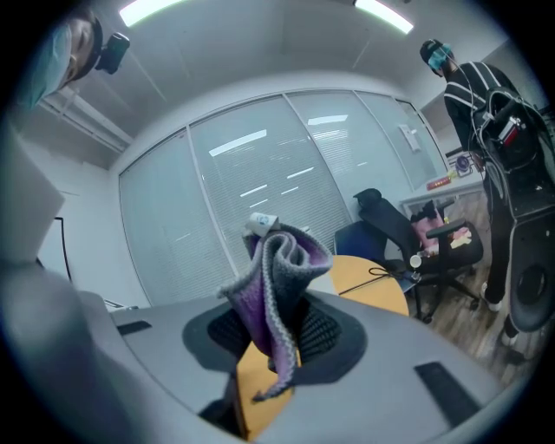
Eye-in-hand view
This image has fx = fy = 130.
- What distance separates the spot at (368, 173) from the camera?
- Roughly 1.155 metres.
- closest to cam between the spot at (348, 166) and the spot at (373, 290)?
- The spot at (373, 290).
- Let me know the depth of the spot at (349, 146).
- Roughly 1.157 metres.
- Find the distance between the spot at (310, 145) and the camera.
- Roughly 1.118 metres.
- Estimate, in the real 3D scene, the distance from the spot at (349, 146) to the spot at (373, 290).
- Roughly 1.370 metres.
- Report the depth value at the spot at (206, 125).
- Roughly 1.058 metres.
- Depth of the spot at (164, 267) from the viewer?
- Roughly 0.938 metres.
